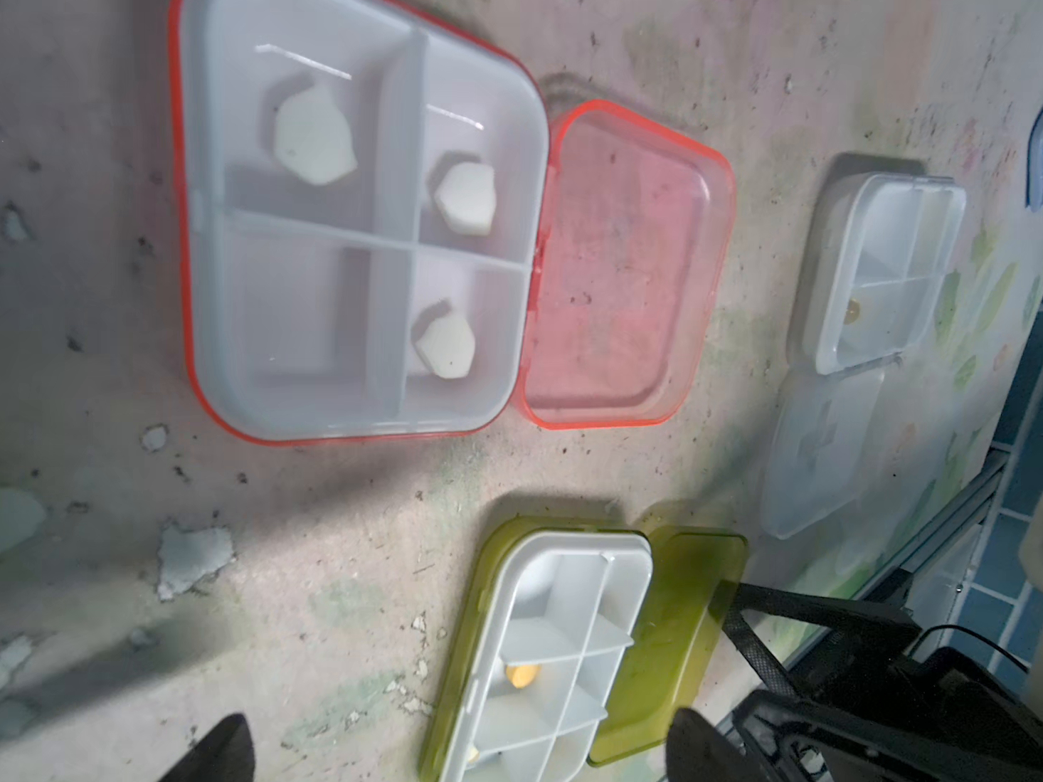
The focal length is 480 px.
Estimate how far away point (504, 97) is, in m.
0.09
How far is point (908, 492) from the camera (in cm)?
34.0
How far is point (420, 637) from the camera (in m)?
0.14
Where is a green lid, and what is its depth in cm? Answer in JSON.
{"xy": [699, 556], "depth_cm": 20.1}
